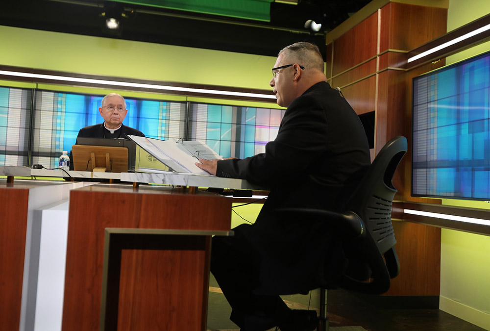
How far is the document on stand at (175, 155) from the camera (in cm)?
162.4
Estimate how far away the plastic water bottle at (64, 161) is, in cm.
412.1
